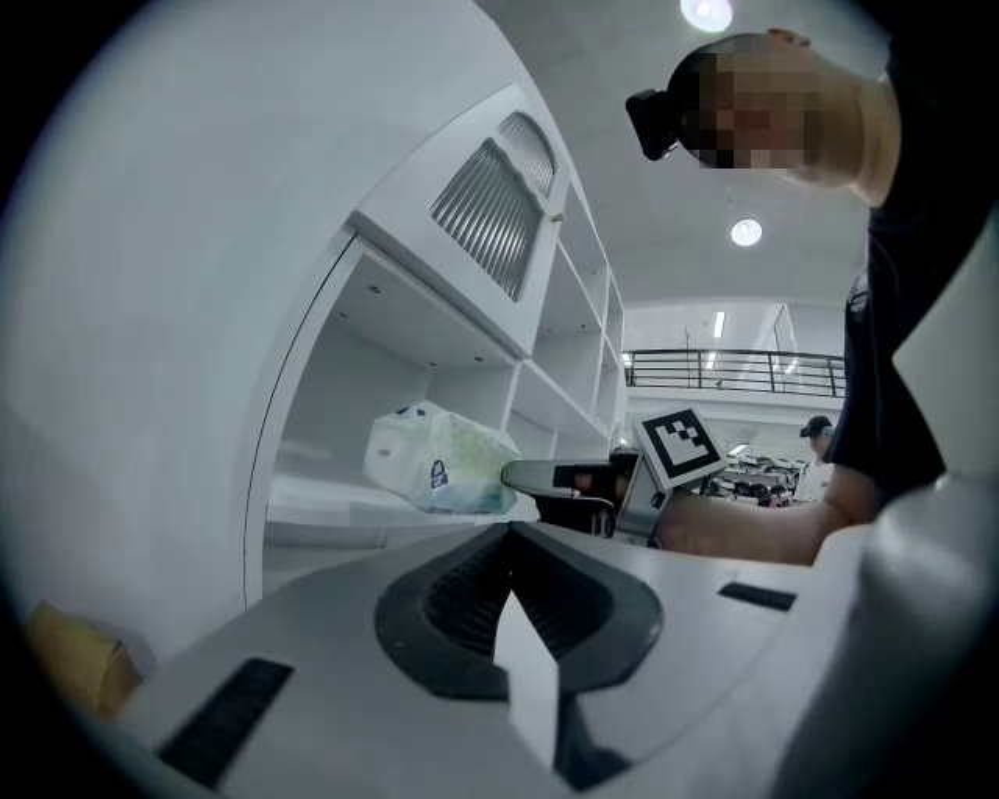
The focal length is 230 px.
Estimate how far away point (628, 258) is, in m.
4.355
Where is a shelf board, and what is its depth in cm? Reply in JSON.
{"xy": [330, 501], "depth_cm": 18.7}
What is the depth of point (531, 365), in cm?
40.3
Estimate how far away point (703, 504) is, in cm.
14.4
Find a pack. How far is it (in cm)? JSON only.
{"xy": [430, 461], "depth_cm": 18.4}
